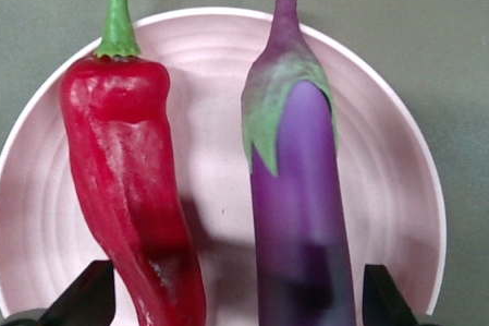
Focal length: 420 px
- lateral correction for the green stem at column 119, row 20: Left.
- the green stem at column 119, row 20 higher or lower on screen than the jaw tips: Higher.
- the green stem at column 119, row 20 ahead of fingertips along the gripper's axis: 1.0 centimetres.
